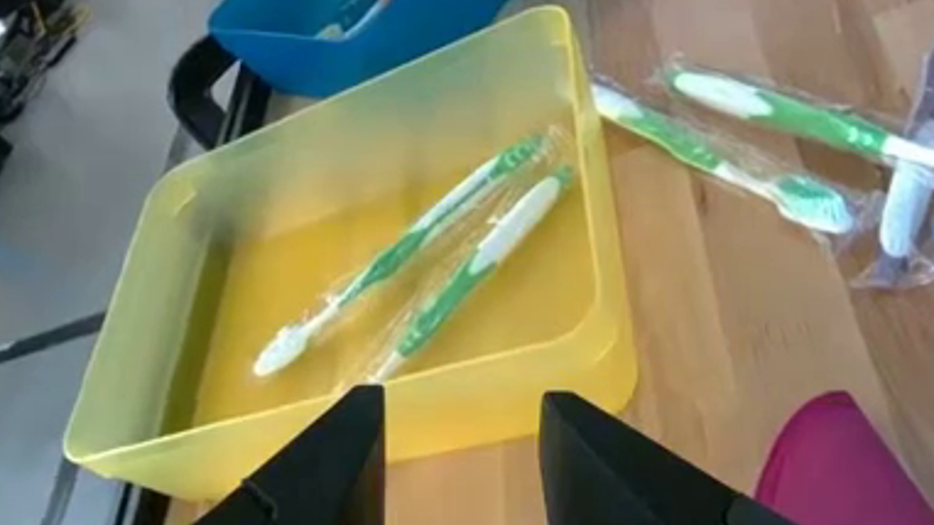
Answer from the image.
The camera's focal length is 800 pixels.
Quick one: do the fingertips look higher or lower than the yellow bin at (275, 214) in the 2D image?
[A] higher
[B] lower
B
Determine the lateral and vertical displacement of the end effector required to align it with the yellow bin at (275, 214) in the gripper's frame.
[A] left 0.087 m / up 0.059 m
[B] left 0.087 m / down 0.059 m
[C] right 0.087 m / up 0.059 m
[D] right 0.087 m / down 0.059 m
B
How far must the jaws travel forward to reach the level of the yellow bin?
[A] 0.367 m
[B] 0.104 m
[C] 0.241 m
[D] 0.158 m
A
